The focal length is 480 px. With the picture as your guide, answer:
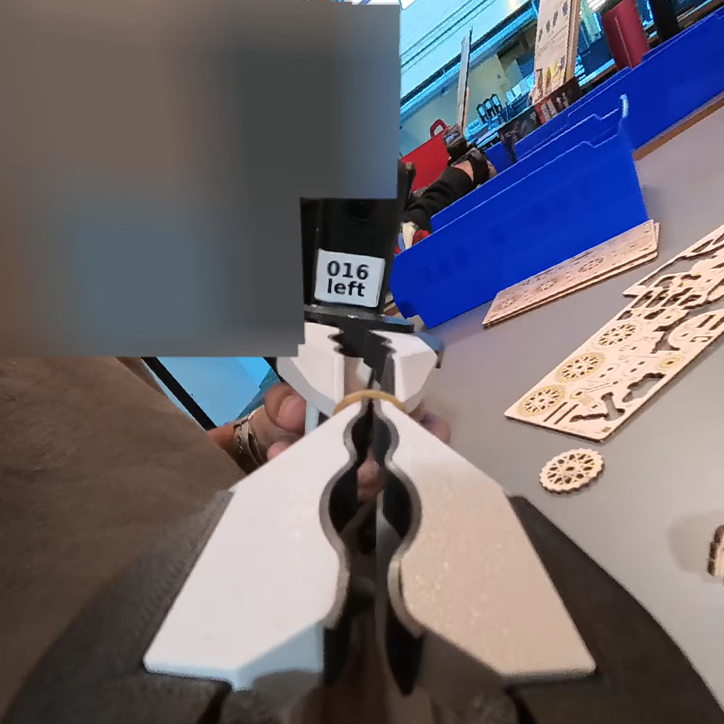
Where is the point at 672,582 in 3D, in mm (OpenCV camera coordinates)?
(113, 81, 158)

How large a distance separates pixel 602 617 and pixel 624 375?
0.256m

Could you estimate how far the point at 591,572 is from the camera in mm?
72

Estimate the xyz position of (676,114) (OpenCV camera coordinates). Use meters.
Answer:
(0.499, -0.374, 0.827)

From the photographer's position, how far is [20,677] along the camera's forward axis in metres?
0.123

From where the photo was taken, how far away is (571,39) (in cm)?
113.3

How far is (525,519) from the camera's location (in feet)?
0.277

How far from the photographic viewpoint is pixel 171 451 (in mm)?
224

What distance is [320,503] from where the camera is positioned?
3.50 inches

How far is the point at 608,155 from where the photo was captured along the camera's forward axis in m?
0.484

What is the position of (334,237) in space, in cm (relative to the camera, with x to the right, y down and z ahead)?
(-1.4, -6.3, 28.2)

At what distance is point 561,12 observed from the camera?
46.95 inches

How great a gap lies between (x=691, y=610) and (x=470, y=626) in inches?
5.28

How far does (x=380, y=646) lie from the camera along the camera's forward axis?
0.207m

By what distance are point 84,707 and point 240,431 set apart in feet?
0.849
